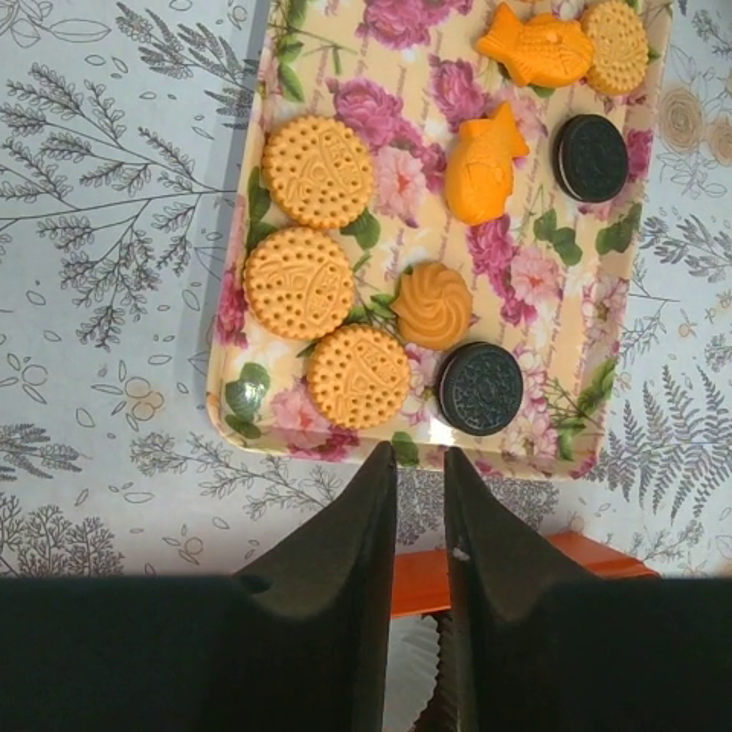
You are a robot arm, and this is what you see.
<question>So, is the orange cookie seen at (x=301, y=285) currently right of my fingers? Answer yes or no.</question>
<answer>No</answer>
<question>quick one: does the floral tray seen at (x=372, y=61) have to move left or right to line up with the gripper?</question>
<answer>right</answer>
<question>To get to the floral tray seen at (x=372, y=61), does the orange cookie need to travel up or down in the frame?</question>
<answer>up</answer>
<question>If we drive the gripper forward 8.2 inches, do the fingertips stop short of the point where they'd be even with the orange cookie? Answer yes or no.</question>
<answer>No</answer>
